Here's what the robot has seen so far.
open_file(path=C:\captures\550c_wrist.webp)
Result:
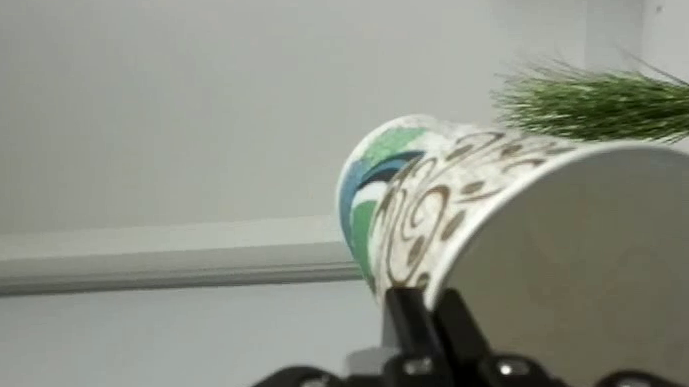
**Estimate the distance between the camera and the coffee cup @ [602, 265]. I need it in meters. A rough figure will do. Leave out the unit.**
0.2

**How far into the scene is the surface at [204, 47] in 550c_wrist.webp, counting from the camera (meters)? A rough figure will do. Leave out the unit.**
1.4

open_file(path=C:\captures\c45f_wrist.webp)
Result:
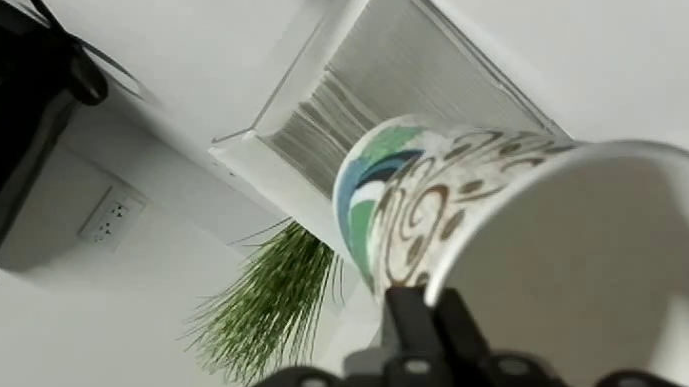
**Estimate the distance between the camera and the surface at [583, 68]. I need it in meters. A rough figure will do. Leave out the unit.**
0.6

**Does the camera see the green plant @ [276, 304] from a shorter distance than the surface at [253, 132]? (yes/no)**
no

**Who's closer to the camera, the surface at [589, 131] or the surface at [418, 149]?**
surface at [418, 149]

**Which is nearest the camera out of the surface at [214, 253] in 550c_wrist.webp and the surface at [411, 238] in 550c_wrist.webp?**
surface at [411, 238] in 550c_wrist.webp

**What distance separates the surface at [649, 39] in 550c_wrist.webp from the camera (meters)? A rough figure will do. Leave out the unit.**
1.3

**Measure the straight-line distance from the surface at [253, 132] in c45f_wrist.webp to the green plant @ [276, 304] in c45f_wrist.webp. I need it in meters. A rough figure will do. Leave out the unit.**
0.4

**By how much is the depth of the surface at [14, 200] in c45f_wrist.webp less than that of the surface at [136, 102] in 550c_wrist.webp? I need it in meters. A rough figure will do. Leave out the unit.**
0.3

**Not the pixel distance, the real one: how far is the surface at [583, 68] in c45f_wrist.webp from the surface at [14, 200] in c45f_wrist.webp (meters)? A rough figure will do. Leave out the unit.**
0.9

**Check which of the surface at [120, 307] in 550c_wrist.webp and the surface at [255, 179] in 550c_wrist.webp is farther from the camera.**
surface at [255, 179] in 550c_wrist.webp

